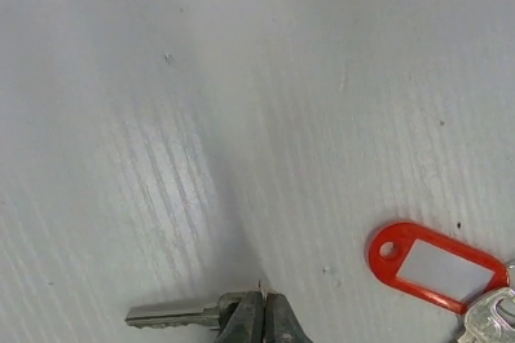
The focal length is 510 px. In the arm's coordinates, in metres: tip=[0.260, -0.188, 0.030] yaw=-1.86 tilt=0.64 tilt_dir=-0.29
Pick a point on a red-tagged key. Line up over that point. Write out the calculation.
Red-tagged key: at (423, 263)
Where the gripper would land: (264, 286)
Offset right in the image ≈ 0.052 m
Offset up in the image ≈ 0.008 m
Image right, in the arm's axes = (cos(yaw), sin(yaw)) = (cos(-1.86), sin(-1.86)) = (-0.285, -0.958)
Image up, in the arm's axes = (-sin(yaw), cos(yaw)) = (0.958, -0.285)
Move = offset right × image right + offset up × image up = 0.052 × (-0.285, -0.958) + 0.008 × (0.958, -0.285) = (-0.007, -0.052) m
New position = tip + move = (0.260, -0.188) + (-0.007, -0.052) = (0.253, -0.240) m
Length of the move = √((-0.007)² + (-0.052)²) = 0.052 m
Lined up already (within 0.02 m)? 0.052 ≥ 0.02, so no
